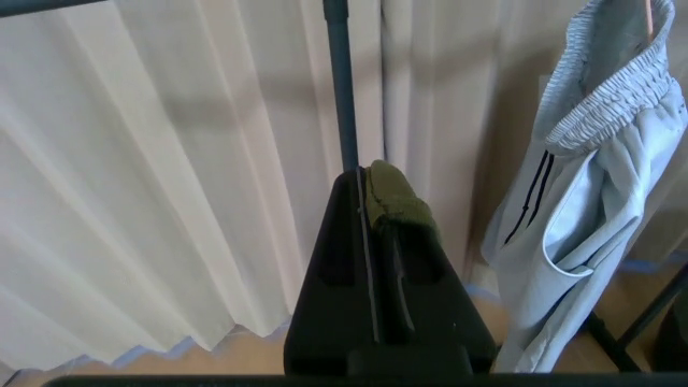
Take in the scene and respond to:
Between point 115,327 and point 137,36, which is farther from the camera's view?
point 115,327

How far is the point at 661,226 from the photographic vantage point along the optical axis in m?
1.035

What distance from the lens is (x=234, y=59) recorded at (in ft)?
1.767

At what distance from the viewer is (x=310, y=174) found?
735 mm

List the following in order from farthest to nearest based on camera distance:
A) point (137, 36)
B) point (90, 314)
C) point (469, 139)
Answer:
1. point (90, 314)
2. point (469, 139)
3. point (137, 36)

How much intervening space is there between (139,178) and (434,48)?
0.608m

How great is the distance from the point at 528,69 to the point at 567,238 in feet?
1.476

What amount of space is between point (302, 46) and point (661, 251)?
1.309 meters

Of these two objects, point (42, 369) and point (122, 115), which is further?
point (42, 369)

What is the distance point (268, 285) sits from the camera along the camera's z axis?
0.993 meters

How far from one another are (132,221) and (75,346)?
737 mm

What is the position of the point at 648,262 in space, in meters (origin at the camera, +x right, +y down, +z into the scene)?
(1.046, 0.231, 1.165)

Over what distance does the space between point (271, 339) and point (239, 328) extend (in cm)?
12.5

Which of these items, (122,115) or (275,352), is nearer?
(122,115)

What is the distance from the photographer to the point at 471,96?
2.131 feet

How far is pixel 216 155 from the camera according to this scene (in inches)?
26.08

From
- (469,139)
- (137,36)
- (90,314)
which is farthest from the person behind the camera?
(90,314)

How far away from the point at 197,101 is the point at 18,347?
1164 millimetres

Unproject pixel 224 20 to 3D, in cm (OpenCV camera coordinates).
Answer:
(-16.3, -24.5, 48.9)

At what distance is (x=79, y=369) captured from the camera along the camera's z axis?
1199 millimetres

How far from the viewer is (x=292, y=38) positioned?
1.809 feet

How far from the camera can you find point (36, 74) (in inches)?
20.13

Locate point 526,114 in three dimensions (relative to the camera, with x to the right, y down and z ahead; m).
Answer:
(0.382, -0.165, 0.710)
